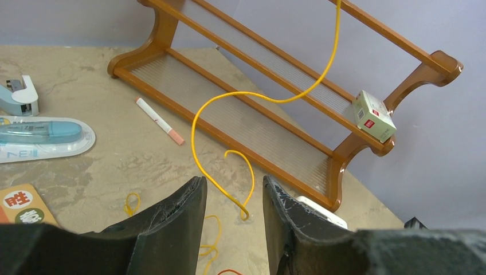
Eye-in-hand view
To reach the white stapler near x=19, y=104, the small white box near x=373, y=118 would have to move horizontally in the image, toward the left.
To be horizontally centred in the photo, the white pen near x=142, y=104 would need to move right.
